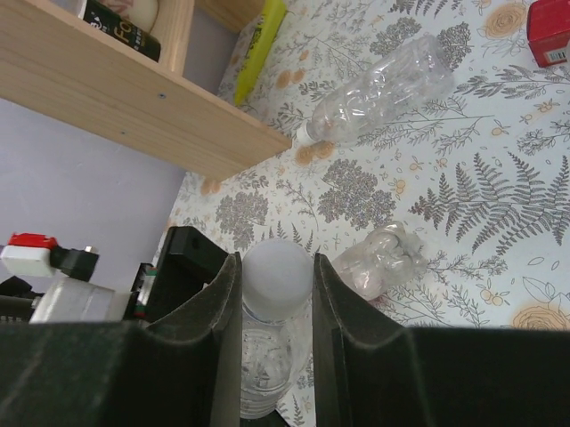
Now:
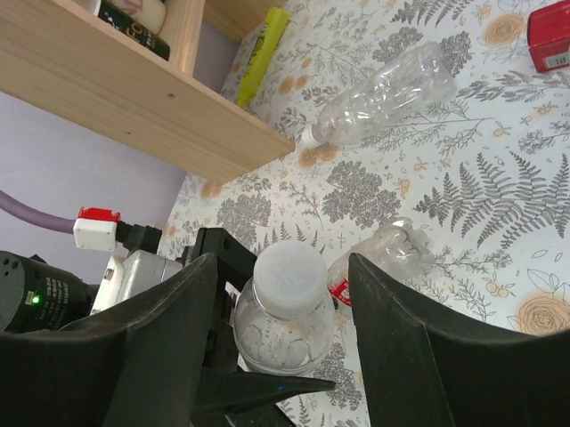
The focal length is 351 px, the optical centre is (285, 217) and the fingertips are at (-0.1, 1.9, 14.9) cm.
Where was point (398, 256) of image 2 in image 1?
[389, 262]
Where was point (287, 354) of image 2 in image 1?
[263, 364]
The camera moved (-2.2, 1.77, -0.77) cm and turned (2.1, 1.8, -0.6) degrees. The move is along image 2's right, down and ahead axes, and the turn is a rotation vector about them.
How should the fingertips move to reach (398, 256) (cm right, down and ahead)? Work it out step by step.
In image 1: (389, 262)
Lens distortion: small
With the camera's turn undone = (389, 262) rotated by (-2.1, -1.8, 0.6) degrees = (377, 276)
Shift in x = 377 - 398 = -21 px
Pixels from centre = 377 - 285 = 92 px
Depth = (focal length · move right - pixels from centre · move ahead) / shift = (351 · (-2.2) - 92 · (-0.77)) / (-21) = (-772.2 - (-70.84)) / (-21) = -701.36 / (-21) = 33.4 cm
Right of the camera = (x - centre x) · depth / focal length = (398 - 285) · 33.4 / 351 = 10.8 cm
Down from the camera = (y - centre y) · depth / focal length = (256 - 217) · 33.4 / 351 = 3.7 cm
From the fingertips = (right, down, depth) - fingertips = (10.8, 3.7, 33.4) - (-0.1, 1.9, 14.9) = (10.9, 1.8, 18.5) cm
Is that point where the fingertips would close? no
